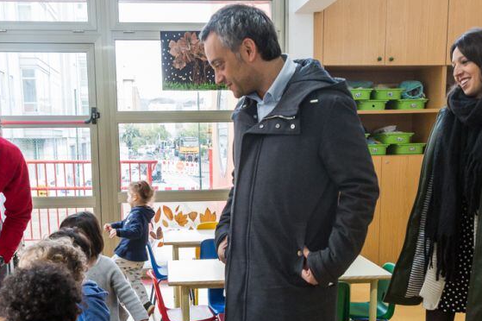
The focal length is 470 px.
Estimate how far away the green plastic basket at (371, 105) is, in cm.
403.5
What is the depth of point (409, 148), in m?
4.15
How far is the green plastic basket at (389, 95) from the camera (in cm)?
404.7
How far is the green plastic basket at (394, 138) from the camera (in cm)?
411.7
